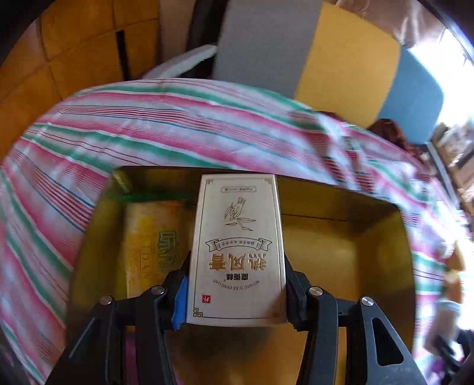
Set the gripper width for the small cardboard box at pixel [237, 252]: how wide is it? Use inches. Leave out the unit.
2.0
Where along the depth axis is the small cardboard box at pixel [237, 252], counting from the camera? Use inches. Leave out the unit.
3.7
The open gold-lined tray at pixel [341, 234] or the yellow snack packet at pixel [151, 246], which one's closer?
yellow snack packet
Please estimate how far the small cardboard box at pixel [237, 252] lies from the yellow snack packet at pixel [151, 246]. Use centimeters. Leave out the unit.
7.1
